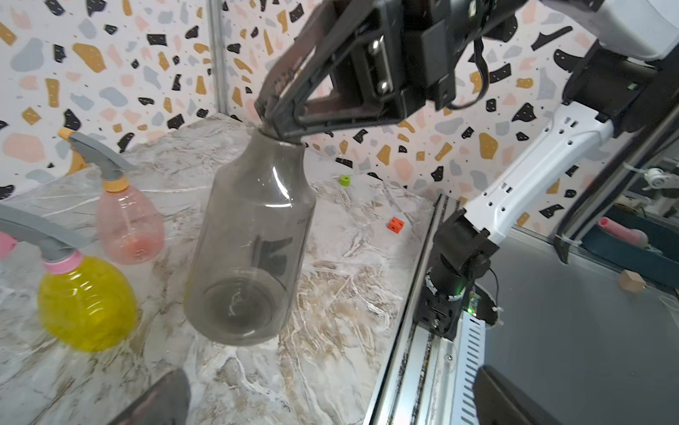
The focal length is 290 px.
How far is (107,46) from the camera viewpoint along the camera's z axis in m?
0.60

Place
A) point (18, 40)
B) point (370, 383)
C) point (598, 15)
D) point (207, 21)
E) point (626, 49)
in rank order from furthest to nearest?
point (207, 21)
point (18, 40)
point (370, 383)
point (626, 49)
point (598, 15)

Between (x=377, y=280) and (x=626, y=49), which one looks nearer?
(x=626, y=49)

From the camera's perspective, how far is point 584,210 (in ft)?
2.06

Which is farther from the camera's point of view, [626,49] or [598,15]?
[626,49]

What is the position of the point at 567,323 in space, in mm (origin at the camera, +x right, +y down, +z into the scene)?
(433, 197, 553)

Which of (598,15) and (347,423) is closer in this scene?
(598,15)

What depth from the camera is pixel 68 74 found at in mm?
551

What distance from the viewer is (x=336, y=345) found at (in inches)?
16.90

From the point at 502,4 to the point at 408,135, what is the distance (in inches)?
21.98

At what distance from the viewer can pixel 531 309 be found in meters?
0.56

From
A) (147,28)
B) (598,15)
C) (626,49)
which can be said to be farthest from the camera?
(147,28)

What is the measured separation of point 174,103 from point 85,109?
220 millimetres

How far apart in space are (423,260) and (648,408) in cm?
39.6

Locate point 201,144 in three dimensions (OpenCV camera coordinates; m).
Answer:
(-0.362, -0.164, 0.746)

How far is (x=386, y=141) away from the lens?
77.6cm

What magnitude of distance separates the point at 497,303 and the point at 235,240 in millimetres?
539

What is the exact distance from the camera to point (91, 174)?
589 millimetres

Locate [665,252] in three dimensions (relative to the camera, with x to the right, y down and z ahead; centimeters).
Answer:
(83.6, 9.6, 75.8)

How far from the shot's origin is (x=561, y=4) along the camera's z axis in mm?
221

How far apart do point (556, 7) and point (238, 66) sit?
82.9cm

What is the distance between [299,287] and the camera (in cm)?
48.9

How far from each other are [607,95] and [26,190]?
0.96m
